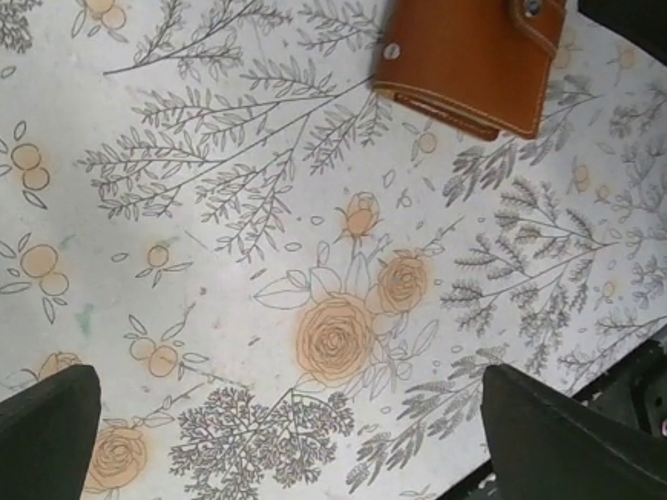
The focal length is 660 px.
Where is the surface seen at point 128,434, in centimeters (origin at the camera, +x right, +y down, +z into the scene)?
(-8.2, 7.3, 25.4)

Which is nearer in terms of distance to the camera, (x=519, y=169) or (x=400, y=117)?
(x=400, y=117)

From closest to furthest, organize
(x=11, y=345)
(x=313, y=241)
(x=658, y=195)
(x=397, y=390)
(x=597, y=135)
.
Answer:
(x=11, y=345) → (x=313, y=241) → (x=397, y=390) → (x=597, y=135) → (x=658, y=195)

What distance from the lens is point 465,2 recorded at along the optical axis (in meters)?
0.279

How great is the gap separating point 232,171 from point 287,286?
54 millimetres

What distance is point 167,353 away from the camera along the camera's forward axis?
258 mm

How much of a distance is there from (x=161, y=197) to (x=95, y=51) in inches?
2.21

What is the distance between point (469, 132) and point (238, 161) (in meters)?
0.113

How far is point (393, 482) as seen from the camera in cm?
32.0

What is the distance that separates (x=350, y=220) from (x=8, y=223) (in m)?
0.137

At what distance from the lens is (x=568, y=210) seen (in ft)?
1.157

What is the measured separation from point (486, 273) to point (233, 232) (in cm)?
13.5

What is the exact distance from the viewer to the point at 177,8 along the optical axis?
245mm

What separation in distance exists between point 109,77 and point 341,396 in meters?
0.166

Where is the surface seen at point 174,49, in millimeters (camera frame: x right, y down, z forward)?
(-60, -74, 246)

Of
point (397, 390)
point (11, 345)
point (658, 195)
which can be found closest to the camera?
point (11, 345)

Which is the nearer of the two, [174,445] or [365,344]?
[174,445]

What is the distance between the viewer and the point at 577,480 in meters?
0.099

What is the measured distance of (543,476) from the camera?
0.369 ft

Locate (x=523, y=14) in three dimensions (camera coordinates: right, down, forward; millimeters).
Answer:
(80, -99, 288)

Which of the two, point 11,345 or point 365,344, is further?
point 365,344

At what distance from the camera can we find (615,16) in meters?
0.246

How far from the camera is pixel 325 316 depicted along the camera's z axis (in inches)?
11.43
